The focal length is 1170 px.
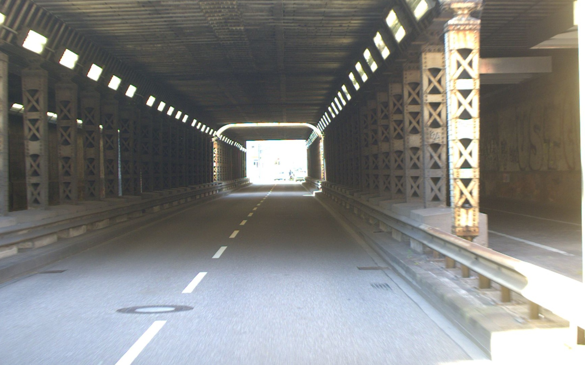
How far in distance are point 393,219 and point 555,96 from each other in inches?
624

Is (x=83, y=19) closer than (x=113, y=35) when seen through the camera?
Yes

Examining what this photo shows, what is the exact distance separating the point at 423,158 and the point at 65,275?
8406 mm

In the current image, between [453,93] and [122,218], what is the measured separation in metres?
12.6

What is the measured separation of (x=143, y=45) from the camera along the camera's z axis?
95.0ft

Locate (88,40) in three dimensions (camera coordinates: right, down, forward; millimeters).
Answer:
(-4637, -3216, 26641)

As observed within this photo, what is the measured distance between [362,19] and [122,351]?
15599 mm

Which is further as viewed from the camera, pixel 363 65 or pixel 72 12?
pixel 363 65

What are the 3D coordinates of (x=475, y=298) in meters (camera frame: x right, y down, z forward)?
(1.96, 1.24, 12.57)

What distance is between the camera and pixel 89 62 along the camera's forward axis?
2684 cm

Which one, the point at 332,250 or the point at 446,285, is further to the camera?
the point at 332,250

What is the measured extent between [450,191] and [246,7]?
18.4 feet

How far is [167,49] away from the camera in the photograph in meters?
30.5

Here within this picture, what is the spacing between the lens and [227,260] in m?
20.9

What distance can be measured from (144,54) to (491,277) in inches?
808

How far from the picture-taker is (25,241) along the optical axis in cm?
1962

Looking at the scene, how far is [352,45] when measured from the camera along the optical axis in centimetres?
2986

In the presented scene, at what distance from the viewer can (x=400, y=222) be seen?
926 inches

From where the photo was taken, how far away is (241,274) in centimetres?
1811

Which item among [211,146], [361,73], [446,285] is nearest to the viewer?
[446,285]

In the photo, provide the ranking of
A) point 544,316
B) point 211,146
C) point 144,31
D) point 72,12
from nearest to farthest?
point 544,316
point 72,12
point 144,31
point 211,146

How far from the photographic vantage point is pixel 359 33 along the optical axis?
90.0 ft

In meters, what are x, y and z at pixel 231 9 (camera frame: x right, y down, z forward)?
(-1.20, -3.37, 23.00)
